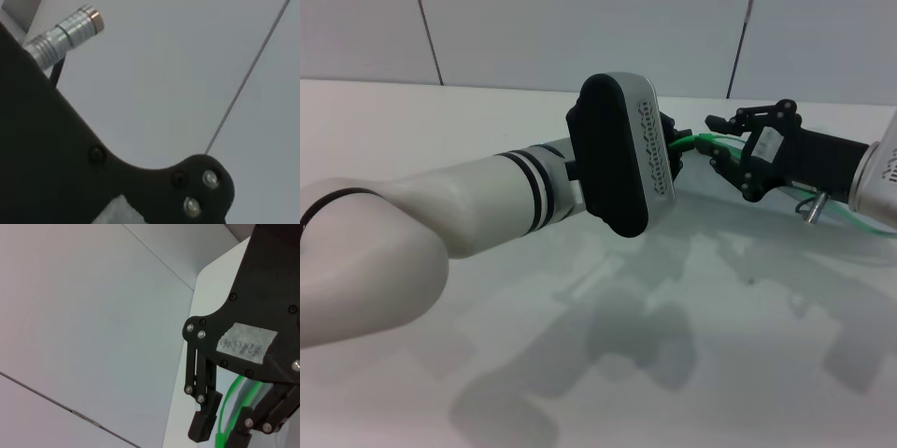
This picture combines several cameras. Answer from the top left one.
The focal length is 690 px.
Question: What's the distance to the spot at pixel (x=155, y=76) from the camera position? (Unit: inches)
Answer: 21.2in, roughly.

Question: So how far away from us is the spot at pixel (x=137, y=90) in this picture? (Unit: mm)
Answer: Roughly 552mm.

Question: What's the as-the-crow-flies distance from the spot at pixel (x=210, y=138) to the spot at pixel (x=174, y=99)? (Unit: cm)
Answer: It's about 5.0cm.

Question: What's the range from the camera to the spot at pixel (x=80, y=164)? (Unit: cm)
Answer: Approximately 14.6cm.

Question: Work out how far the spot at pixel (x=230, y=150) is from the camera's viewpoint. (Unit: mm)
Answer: Depth: 477mm.

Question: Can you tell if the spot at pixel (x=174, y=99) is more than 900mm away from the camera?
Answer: nope

